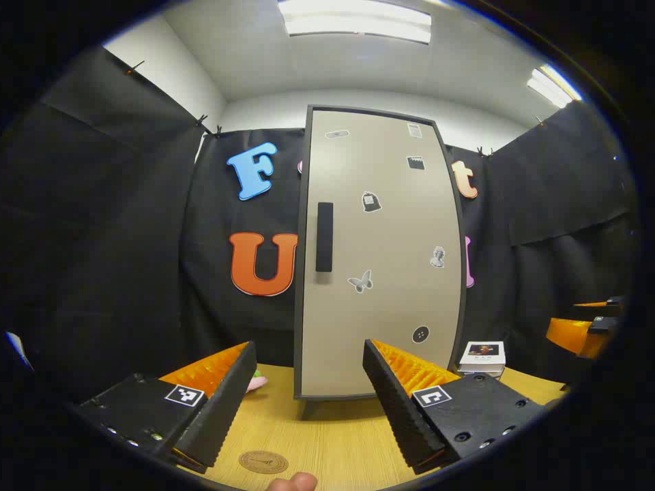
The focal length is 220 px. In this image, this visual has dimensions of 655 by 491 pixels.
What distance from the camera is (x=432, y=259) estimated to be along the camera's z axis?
1.479 ft

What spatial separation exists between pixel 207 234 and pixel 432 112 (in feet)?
7.571

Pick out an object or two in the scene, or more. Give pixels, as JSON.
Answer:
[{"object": "wooden table", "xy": [333, 436]}]

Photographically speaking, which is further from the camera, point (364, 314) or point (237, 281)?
point (237, 281)

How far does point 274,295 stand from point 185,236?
0.536 metres

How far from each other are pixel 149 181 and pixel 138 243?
0.316 m

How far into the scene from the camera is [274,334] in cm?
84.0

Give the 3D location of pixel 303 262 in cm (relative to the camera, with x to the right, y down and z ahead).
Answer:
(-4.9, 3.9, 43.9)

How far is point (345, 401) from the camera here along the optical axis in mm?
513

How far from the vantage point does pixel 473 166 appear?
3.825 feet

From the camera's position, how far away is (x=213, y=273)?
0.889 meters

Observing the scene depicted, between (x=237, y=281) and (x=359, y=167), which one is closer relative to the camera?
(x=359, y=167)

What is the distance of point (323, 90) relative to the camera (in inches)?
68.49

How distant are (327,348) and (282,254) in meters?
0.581

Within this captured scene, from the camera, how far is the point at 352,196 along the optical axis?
0.469 m

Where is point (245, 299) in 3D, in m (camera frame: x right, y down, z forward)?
(-0.356, 0.269, 0.875)

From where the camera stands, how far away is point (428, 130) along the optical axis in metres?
0.534

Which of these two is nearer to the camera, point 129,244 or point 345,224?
point 345,224
